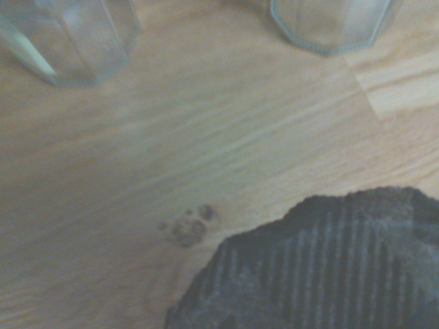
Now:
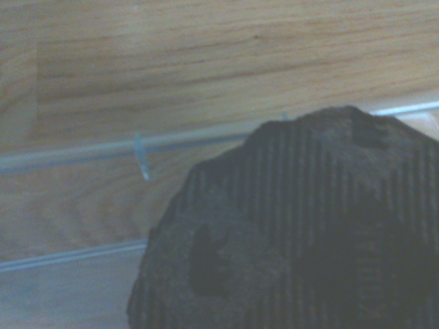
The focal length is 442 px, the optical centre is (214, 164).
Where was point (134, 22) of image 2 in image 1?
out of view
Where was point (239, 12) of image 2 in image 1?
out of view
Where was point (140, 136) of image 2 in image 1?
out of view
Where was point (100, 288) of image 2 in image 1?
out of view
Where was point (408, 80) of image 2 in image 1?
out of view
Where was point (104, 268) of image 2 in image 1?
out of view
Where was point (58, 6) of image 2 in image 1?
out of view
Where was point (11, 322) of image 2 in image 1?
out of view
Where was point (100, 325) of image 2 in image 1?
out of view
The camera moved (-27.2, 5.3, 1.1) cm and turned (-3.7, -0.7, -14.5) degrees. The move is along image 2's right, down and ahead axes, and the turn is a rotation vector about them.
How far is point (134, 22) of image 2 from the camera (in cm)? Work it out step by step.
Same point in image 1: out of view, so can't triangulate
Depth ≈ 21.1 cm
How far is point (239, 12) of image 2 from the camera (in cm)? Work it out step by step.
Same point in image 1: out of view, so can't triangulate
Depth ≈ 21.5 cm
